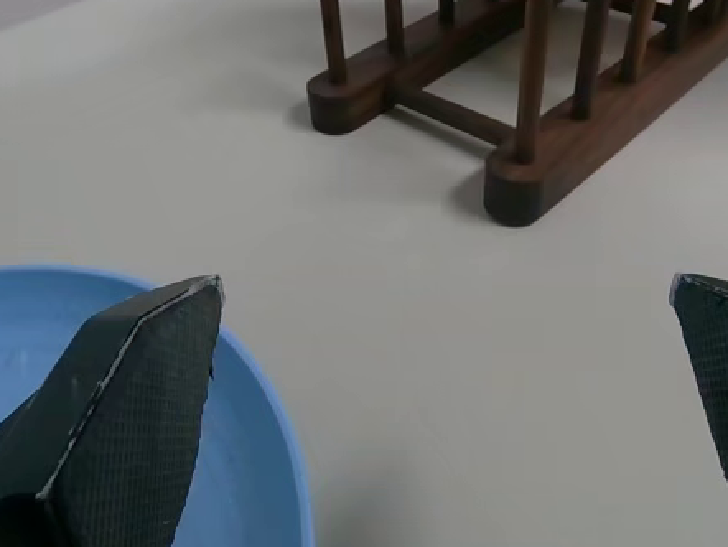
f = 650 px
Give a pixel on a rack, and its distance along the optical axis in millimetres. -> [521, 157], 225 millimeters
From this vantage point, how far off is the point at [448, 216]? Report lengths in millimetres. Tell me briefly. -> Close to 237 millimeters.
